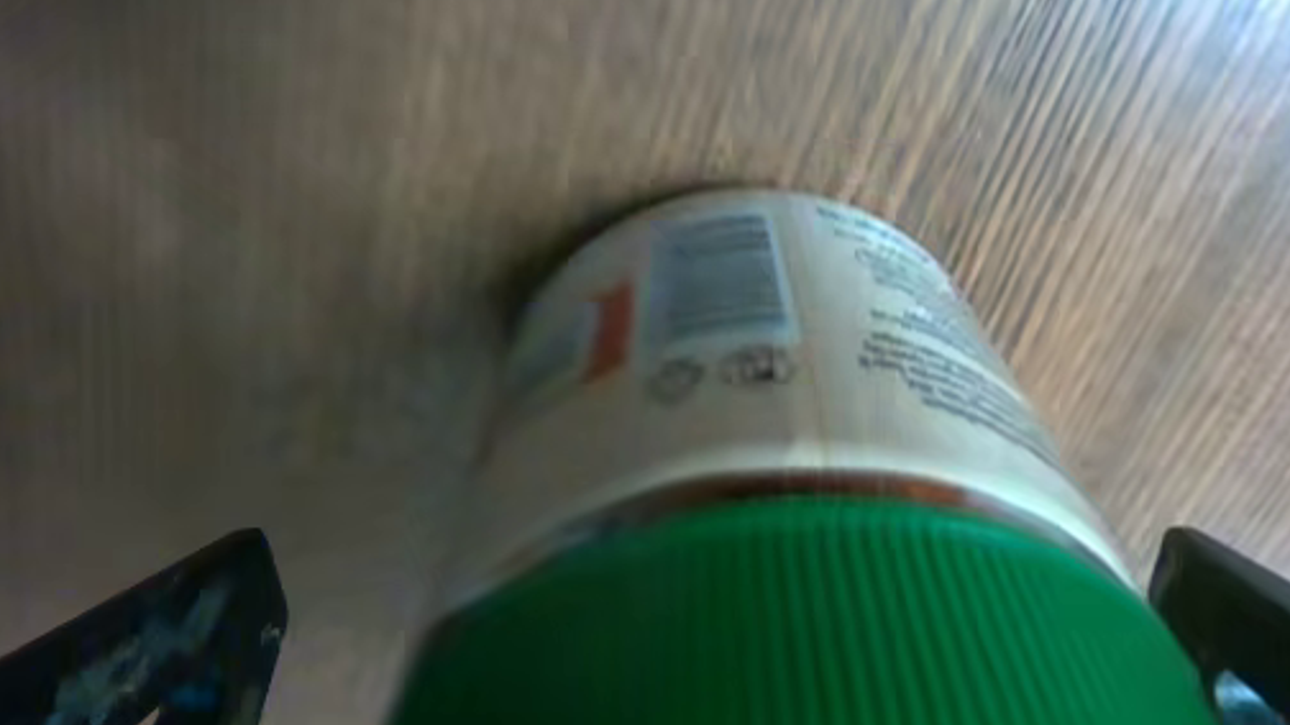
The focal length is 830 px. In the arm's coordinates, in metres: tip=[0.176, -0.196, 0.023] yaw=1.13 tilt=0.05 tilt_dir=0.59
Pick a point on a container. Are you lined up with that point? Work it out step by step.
Container: pixel (779, 523)
Where the gripper would land: (715, 398)
Gap right in the picture ~ 0.003 m
Gap up in the picture ~ 0.035 m (measured parallel to the ground, though from here the point appears below the landing spot)
Picture right, in the arm's axes = (cos(yaw), sin(yaw)) = (cos(1.13), sin(1.13)) = (0.427, 0.904)
Picture up, in the arm's axes = (-sin(yaw), cos(yaw)) = (-0.904, 0.427)
Move = gap right * picture right + gap up * picture up = 0.003 * (0.427, 0.904) + 0.035 * (-0.904, 0.427) = (-0.030, 0.018) m
Target = tip + move = (0.176, -0.196) + (-0.030, 0.018) = (0.146, -0.178) m
Distance to move = sqrt((-0.030)**2 + 0.018**2) = 0.035 m
Lined up (within 0.02 m)? 0.035 >= 0.02, so no
